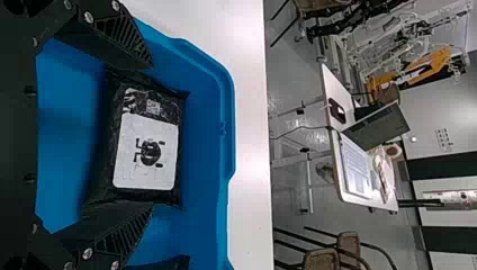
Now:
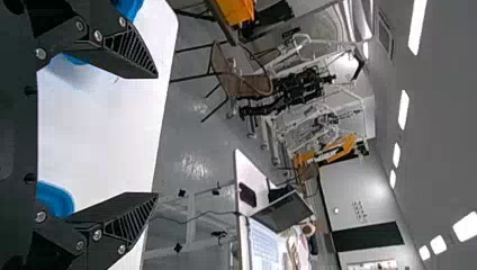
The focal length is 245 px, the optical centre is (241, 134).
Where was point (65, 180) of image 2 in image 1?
hidden
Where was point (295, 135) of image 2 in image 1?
[370, 55]
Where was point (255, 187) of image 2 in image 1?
[344, 104]
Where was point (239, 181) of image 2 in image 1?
[328, 97]
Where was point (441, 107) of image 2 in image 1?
out of view
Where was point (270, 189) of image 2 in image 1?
[356, 108]
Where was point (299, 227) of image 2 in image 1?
[383, 149]
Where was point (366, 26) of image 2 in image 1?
out of view
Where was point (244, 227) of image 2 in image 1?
[337, 142]
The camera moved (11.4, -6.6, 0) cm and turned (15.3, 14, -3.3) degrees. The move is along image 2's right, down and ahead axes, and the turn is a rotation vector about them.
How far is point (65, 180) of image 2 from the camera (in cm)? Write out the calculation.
Match in image 1: hidden, so can't triangulate
Depth ≈ 34.8 cm
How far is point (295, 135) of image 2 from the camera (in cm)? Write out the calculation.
Match in image 1: (370, 55)
Lens distortion: small
Without the rotation = (370, 55) rotated by (-15.3, -14, 3.3) degrees = (299, 132)
Parallax in x = 299 - 295 = 4 px, too small to triangulate
Depth ≈ 544.1 cm
